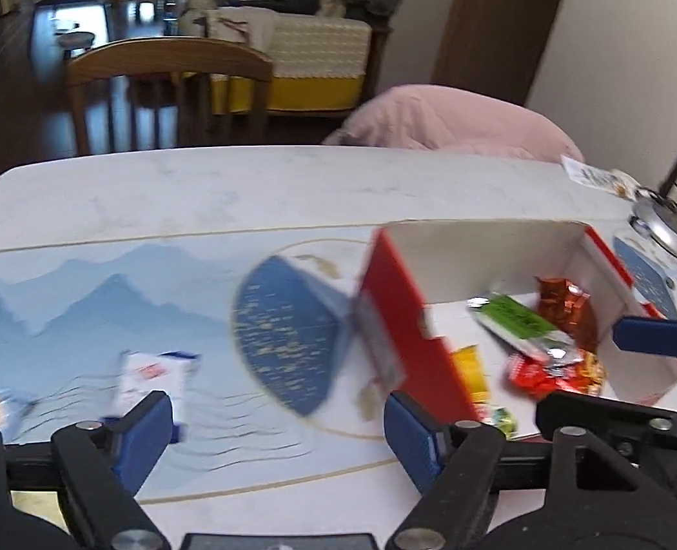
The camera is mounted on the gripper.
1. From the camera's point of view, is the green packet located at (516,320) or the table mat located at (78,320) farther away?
the green packet
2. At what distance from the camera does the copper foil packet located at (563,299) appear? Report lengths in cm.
48.8 cm
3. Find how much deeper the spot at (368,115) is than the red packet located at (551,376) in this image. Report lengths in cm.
50.9 cm
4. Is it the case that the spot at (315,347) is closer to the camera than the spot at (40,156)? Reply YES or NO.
YES
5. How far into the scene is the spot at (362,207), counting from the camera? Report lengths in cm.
61.3 cm
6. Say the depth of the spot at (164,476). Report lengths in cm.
31.8 cm
